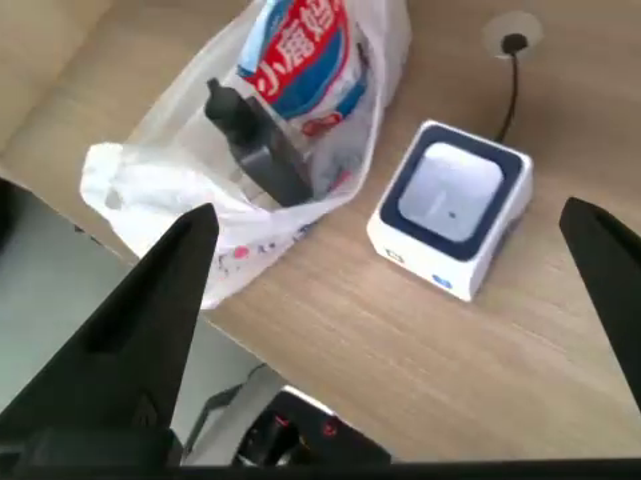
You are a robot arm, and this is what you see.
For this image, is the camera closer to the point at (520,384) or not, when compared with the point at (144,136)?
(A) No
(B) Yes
B
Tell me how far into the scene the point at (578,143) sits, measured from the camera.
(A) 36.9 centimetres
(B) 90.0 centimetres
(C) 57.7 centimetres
A
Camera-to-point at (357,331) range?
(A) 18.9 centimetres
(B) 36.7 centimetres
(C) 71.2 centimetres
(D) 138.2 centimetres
B
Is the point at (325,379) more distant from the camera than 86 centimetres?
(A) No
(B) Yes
A
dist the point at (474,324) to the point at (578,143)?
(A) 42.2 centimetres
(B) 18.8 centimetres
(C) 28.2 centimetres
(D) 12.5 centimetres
B
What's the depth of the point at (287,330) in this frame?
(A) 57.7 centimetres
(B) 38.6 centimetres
B
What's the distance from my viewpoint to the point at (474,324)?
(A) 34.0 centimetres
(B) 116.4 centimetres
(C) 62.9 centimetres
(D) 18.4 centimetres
A
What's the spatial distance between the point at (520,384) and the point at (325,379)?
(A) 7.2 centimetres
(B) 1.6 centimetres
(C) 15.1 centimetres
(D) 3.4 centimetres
C
